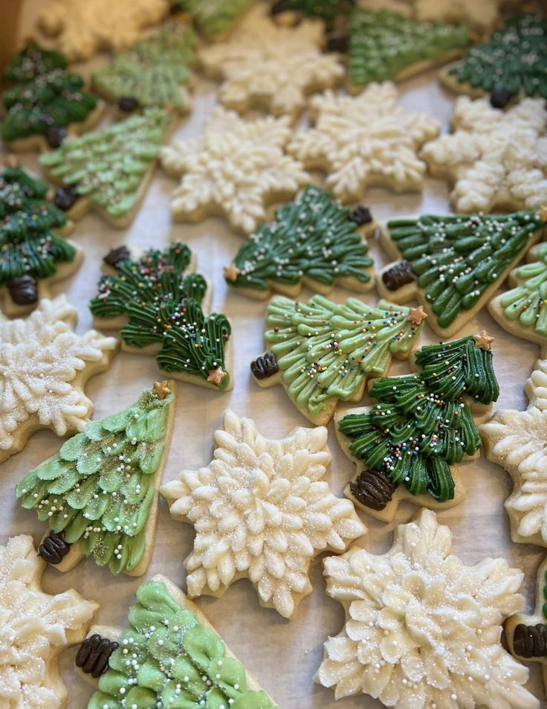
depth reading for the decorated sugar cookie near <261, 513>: 16.2 in
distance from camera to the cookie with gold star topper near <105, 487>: 16.7 in
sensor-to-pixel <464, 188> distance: 19.0 in
